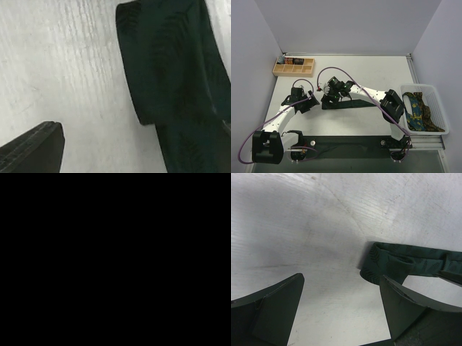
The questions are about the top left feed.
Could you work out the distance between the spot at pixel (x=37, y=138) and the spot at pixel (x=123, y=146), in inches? 4.7in
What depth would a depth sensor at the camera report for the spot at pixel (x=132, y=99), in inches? 8.6in
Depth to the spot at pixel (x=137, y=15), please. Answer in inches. 8.1in
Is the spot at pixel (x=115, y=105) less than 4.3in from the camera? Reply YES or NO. NO
